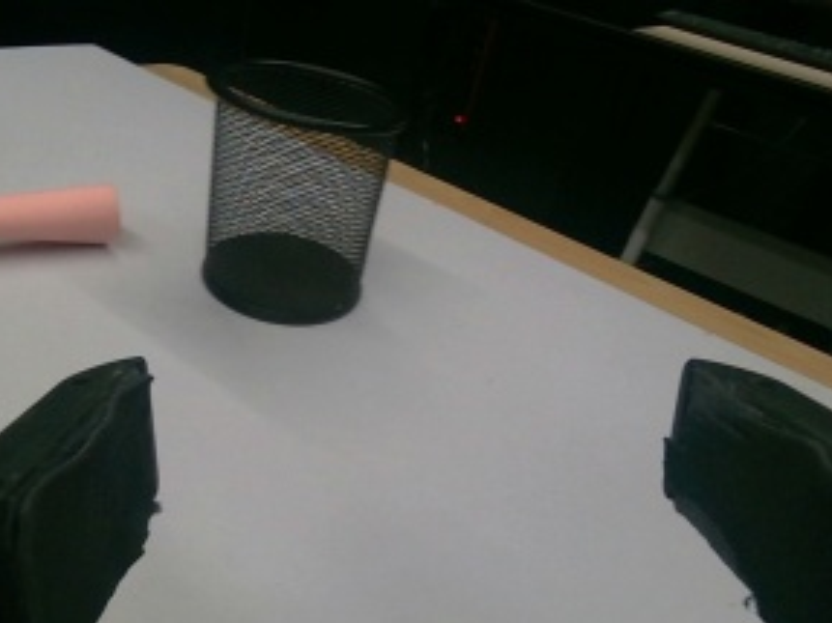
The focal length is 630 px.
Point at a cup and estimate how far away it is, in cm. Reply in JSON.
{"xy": [311, 123], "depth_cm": 24.1}
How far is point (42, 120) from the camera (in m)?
0.439
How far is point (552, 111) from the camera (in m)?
1.620
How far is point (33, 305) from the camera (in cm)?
27.4
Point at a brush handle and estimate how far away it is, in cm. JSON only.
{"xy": [68, 215], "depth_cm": 30.2}
